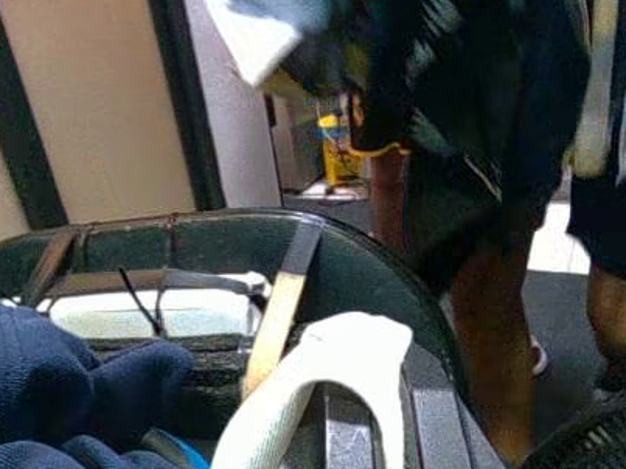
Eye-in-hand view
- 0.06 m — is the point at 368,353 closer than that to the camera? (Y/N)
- N
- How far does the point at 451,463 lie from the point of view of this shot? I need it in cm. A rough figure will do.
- 7 cm
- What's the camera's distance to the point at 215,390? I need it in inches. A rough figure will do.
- 14 in
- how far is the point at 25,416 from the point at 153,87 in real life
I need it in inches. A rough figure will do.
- 35 in
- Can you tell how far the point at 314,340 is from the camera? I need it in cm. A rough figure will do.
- 9 cm
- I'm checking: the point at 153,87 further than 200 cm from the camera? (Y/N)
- N
